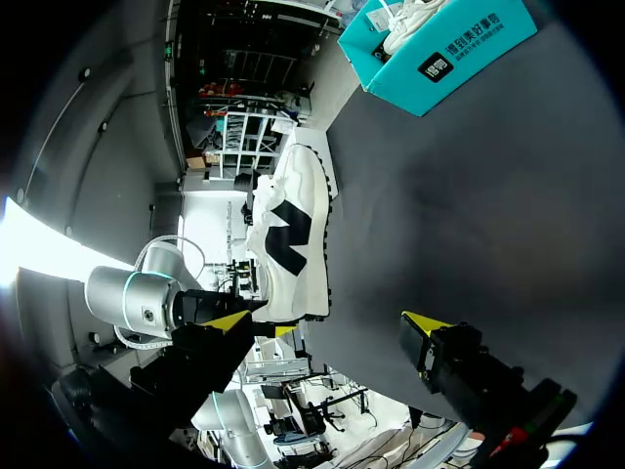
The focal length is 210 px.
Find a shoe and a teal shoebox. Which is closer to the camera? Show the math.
Shoe: at (291, 200), depth ≈ 29.1 cm
Teal shoebox: at (420, 77), depth ≈ 25.3 cm
Comparison: 25.3 < 29.1
Closer to the camera: teal shoebox
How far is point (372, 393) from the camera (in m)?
1.651
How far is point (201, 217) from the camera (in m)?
4.304
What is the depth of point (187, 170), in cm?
436.8
